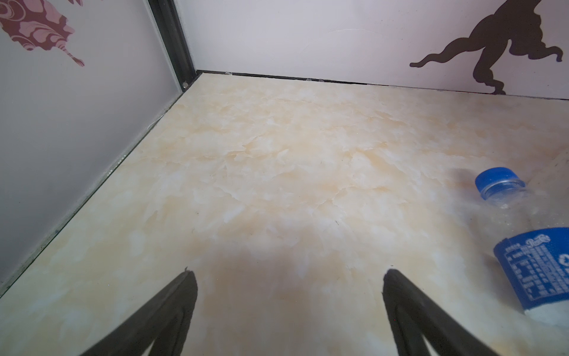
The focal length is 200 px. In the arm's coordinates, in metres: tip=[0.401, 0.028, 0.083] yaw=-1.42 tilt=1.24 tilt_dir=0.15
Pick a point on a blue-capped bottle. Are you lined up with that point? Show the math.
Blue-capped bottle: at (522, 225)
Where the gripper would land if lowered straight down: (285, 318)
Error right in the image ≈ 0.236 m
Error up in the image ≈ 0.067 m
Image right, in the arm's axes = (cos(yaw), sin(yaw)) = (cos(-1.42), sin(-1.42)) = (0.150, -0.989)
Image up, in the arm's axes = (-sin(yaw), cos(yaw)) = (0.989, 0.150)
Move = error right × image right + error up × image up = 0.236 × (0.150, -0.989) + 0.067 × (0.989, 0.150) = (0.102, -0.223) m
Target = tip + move = (0.401, 0.028) + (0.102, -0.223) = (0.503, -0.195) m
Distance to move = √(0.102² + (-0.223)²) = 0.245 m
Lined up (within 0.02 m)? 0.245 ≥ 0.02, so no
